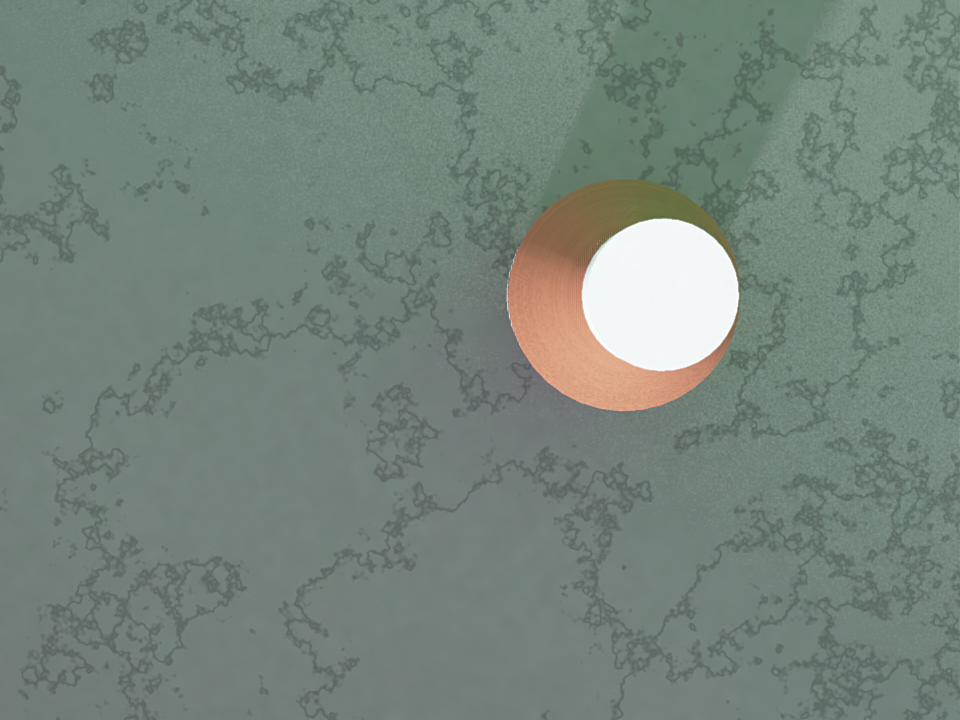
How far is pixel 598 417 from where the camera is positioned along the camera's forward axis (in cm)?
53.8

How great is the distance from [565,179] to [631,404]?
159 mm

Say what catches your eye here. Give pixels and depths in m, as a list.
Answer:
- bottle [624, 294]: 0.306 m

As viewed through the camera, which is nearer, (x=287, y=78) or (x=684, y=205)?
(x=684, y=205)

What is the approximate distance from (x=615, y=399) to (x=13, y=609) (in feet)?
0.86

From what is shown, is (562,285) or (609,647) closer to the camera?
(562,285)

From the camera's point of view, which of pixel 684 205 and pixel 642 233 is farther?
pixel 684 205

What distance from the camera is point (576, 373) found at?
38.1cm

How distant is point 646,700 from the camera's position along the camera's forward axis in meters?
0.54

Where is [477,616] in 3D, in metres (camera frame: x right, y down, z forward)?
(-0.001, 0.090, 0.541)

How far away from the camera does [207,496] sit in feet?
1.77

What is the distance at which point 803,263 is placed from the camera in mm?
535

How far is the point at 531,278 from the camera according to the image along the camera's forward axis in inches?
15.11

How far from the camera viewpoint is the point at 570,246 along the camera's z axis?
36.8cm

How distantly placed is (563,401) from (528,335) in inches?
5.89

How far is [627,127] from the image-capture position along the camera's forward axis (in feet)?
1.75

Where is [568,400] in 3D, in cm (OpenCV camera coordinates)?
(3.1, 1.4, 53.8)

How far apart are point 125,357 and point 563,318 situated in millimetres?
226
